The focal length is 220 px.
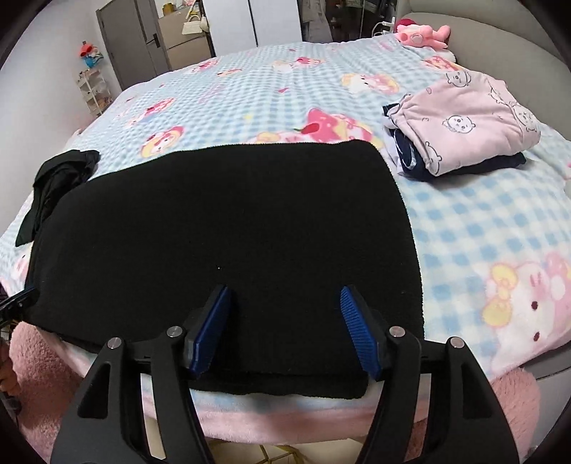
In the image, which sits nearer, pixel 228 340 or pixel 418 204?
pixel 228 340

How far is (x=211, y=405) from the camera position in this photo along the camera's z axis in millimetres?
113

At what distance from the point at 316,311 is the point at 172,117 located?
1.809 ft

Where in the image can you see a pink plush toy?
(421, 32)

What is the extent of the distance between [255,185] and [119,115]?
91.0 centimetres

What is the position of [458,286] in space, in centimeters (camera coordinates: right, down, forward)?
(15.0, 4.7, 14.2)

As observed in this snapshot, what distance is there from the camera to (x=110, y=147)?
0.437 metres

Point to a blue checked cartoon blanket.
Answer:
(278, 82)

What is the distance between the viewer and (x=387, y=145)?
0.856ft

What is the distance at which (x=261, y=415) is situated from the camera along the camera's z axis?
10.7 centimetres

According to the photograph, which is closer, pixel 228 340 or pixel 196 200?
pixel 228 340

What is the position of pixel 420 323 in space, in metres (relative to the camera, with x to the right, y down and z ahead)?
(0.081, 0.055, 0.105)

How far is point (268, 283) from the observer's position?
0.416 feet

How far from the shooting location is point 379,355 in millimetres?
62

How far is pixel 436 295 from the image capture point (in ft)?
0.467

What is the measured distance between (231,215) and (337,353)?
0.114m

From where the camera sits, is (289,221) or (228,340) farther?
(289,221)

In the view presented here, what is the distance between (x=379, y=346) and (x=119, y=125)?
879 mm

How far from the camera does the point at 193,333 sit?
0.072 meters

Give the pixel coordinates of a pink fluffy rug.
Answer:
(36, 361)
